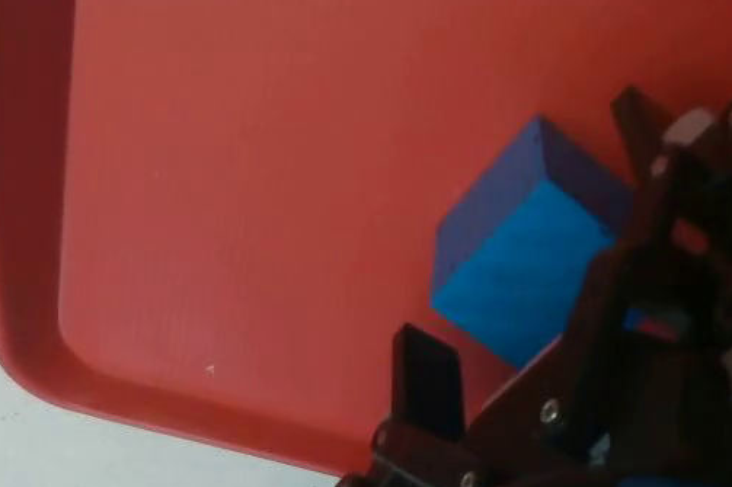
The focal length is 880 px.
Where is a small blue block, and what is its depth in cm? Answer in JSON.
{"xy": [518, 243], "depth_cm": 23.1}
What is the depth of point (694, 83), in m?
0.256
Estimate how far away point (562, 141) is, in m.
0.254
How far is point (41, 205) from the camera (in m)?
0.283
